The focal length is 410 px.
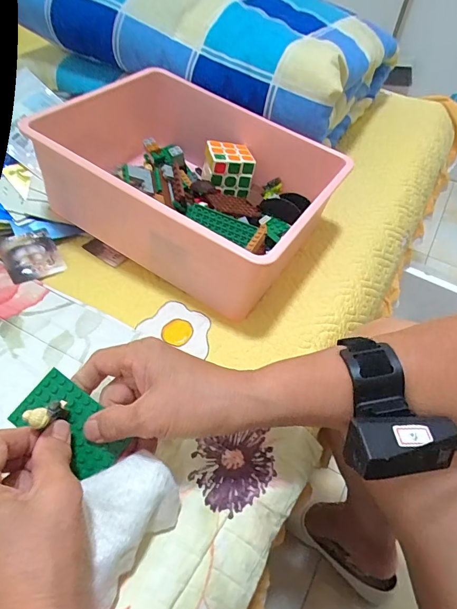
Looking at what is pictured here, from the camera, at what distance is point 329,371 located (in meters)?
0.284

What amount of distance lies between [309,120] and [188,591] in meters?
0.512

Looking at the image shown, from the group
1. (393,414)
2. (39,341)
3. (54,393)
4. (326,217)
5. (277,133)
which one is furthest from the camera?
(326,217)

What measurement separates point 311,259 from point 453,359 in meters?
0.259

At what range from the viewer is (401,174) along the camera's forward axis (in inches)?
26.42

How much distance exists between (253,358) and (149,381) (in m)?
0.156

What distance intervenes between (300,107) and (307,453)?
41.3 centimetres

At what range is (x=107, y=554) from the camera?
0.831 ft

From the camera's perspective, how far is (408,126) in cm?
78.3

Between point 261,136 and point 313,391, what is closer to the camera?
point 313,391

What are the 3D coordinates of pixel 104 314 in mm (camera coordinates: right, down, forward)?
(-131, 10, 429)

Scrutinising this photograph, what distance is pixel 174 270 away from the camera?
0.442 metres

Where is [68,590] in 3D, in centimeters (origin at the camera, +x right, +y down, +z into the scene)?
(-8.1, 14.5, 20.6)

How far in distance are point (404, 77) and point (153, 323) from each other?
1.651 metres

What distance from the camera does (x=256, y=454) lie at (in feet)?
1.121

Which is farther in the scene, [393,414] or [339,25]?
[339,25]

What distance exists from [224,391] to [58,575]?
130 mm

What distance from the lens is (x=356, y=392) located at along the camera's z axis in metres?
0.277

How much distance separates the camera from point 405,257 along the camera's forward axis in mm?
720

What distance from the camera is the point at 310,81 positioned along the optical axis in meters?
0.487

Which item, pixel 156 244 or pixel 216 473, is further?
pixel 156 244

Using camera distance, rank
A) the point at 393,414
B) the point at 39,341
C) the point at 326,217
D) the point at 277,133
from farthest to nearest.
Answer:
the point at 326,217
the point at 277,133
the point at 39,341
the point at 393,414

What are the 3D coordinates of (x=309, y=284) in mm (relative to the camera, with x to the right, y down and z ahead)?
(97, -24, 487)
